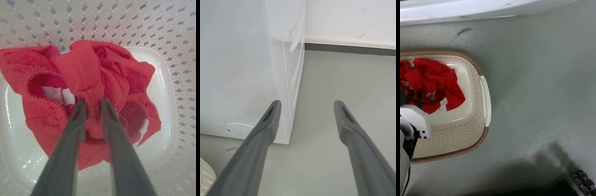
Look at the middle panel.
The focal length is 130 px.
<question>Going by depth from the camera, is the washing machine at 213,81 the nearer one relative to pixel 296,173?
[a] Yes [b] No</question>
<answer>[a] Yes</answer>
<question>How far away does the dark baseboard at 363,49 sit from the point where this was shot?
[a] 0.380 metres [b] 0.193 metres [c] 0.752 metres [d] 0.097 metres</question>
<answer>[c] 0.752 metres</answer>
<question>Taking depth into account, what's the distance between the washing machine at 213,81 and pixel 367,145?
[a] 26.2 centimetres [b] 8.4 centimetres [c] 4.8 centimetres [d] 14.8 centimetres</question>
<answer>[a] 26.2 centimetres</answer>
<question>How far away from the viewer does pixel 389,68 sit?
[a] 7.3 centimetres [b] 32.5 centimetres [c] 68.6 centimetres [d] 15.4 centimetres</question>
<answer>[c] 68.6 centimetres</answer>
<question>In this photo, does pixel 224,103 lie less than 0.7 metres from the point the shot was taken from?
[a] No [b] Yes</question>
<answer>[b] Yes</answer>
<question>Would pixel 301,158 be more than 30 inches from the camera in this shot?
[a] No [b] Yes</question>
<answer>[a] No</answer>
